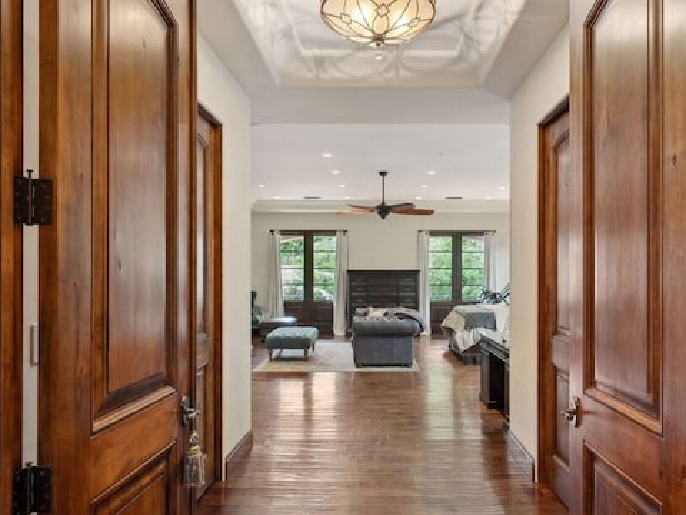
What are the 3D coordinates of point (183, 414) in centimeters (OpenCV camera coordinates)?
(-49, 48, 158)

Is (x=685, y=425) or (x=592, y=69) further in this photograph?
(x=592, y=69)

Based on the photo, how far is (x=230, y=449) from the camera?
335 centimetres

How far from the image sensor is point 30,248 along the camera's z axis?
1.09 metres

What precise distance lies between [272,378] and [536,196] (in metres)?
4.26

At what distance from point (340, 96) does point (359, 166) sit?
379cm

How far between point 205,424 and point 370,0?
246cm

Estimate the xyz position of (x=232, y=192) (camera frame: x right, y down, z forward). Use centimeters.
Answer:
(-71, -42, 339)

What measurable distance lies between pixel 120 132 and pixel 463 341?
6.78 meters

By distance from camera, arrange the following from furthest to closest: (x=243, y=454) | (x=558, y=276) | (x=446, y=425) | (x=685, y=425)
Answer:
(x=446, y=425), (x=243, y=454), (x=558, y=276), (x=685, y=425)

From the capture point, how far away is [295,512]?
2.77 metres

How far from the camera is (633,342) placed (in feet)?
4.04

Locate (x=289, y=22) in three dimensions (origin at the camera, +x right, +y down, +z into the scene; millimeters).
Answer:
(-317, -1428, 3155)

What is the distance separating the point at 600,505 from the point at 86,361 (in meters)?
1.42

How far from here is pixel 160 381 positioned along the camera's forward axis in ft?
4.88

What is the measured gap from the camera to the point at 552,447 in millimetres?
2972

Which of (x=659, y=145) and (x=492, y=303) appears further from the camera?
(x=492, y=303)

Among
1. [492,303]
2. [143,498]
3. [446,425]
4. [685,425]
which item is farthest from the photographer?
[492,303]

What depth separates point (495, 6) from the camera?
2.79 metres

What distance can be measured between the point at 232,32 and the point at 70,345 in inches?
83.7

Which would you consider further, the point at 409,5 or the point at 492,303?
the point at 492,303

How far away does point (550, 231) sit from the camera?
2988mm

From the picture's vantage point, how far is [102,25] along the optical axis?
1239mm
